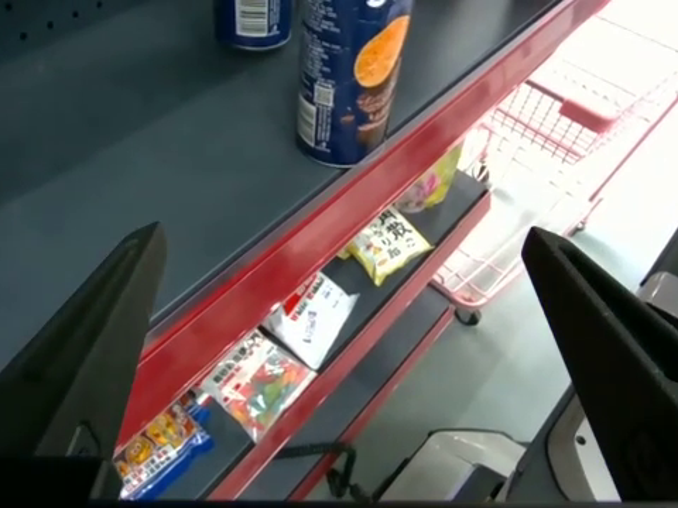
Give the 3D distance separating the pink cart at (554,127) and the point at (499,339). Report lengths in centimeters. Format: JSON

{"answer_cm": 70.0}

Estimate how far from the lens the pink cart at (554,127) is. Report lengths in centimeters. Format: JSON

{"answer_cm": 81.3}

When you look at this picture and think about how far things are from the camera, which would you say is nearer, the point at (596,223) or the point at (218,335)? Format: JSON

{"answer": "point at (218,335)"}

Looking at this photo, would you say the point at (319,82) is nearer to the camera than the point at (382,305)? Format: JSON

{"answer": true}

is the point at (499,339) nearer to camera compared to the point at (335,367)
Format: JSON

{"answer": false}

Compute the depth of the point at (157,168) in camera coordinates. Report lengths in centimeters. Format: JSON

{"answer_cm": 31.6}

